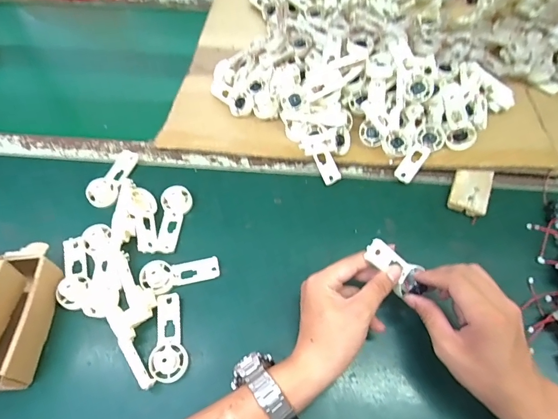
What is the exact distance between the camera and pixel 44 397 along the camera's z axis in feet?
1.329

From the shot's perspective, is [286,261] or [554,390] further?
[286,261]

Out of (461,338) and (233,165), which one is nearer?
(461,338)

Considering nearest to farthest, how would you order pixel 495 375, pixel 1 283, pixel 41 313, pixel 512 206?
pixel 495 375 → pixel 1 283 → pixel 41 313 → pixel 512 206

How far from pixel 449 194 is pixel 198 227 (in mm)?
348

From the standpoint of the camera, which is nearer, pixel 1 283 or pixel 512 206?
pixel 1 283

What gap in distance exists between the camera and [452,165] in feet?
1.790

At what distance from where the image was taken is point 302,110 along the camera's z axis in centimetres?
55.9

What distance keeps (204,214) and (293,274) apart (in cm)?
15.1

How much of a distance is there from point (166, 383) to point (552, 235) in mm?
493

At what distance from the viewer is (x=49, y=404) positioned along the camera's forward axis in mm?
402

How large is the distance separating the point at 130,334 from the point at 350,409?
25.0cm

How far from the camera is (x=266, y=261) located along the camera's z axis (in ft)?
1.573

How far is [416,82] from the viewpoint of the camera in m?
0.529

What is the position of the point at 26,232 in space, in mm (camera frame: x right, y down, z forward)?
(-353, 32, 530)

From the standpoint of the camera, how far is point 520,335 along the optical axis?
0.338m

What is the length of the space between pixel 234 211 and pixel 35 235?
11.05 inches

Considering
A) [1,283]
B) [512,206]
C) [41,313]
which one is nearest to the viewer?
[1,283]

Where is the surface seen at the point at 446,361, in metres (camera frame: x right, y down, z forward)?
(0.159, 0.144, 0.361)

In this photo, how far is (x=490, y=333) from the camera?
1.096ft

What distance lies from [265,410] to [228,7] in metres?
0.742

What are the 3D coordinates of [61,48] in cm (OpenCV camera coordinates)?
(-45.7, -33.9, 79.8)

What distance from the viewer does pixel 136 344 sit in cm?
42.6
